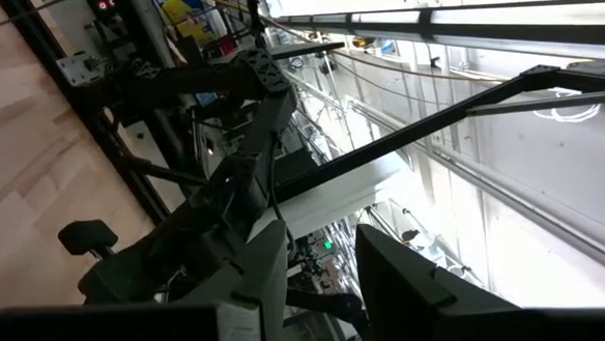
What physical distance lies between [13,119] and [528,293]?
9.845 ft

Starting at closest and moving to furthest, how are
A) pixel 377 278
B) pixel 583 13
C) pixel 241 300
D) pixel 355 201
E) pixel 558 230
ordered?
pixel 241 300, pixel 377 278, pixel 583 13, pixel 558 230, pixel 355 201

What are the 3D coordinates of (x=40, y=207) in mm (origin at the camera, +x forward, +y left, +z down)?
(350, 281, 40)

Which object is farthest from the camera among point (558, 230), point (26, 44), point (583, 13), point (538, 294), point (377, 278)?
point (538, 294)

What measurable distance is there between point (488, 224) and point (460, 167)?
19.62 inches

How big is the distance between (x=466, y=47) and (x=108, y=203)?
1549mm

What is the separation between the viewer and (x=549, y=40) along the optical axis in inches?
44.84

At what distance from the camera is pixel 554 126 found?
6.091 ft

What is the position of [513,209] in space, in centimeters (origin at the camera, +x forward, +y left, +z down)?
(225.5, -140.9, 26.4)

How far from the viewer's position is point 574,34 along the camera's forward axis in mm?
1071

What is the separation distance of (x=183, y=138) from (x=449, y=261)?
3154 millimetres

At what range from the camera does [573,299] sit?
208.1 cm

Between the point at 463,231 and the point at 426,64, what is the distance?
4.892ft

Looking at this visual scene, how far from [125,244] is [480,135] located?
2.447 m

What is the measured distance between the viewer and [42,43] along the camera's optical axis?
0.462 meters

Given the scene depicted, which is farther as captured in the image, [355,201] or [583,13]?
[355,201]

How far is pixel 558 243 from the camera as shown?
204.6cm

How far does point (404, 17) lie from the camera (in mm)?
1804

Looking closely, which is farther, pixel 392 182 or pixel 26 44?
pixel 392 182

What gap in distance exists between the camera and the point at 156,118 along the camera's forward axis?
0.763 m

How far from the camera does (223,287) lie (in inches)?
2.49

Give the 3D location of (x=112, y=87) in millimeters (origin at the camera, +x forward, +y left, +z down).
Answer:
(563, 324, -141)

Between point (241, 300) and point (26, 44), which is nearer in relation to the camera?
point (241, 300)
